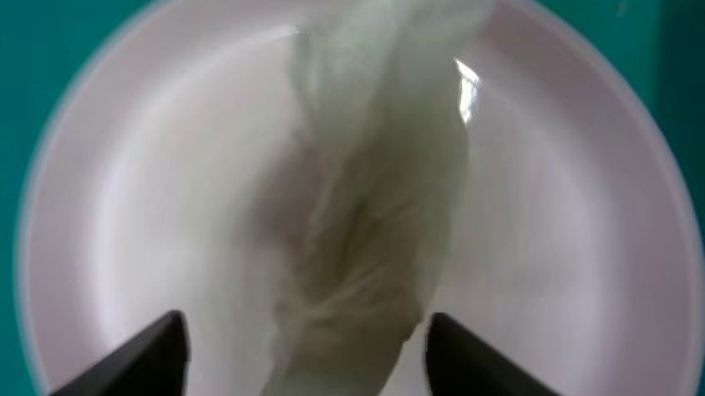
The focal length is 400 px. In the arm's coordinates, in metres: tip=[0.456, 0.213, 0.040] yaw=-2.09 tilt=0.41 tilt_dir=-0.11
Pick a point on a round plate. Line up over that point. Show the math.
Round plate: at (172, 183)
Going straight down, the gripper lands at: (323, 287)
Gap right in the picture ~ -0.052 m
Gap up in the picture ~ 0.032 m
Picture right, in the arm's axes = (cos(yaw), sin(yaw)) = (cos(-2.09), sin(-2.09)) = (-0.496, -0.868)
Picture up, in the arm's axes = (-sin(yaw), cos(yaw)) = (0.868, -0.496)
Move = gap right * picture right + gap up * picture up = -0.052 * (-0.496, -0.868) + 0.032 * (0.868, -0.496) = (0.054, 0.029) m
New position = tip + move = (0.456, 0.213) + (0.054, 0.029) = (0.510, 0.242) m
Length of the move = sqrt(0.054**2 + 0.029**2) = 0.061 m
Lined up before moving (within 0.02 m)? 0.061 >= 0.02, so no
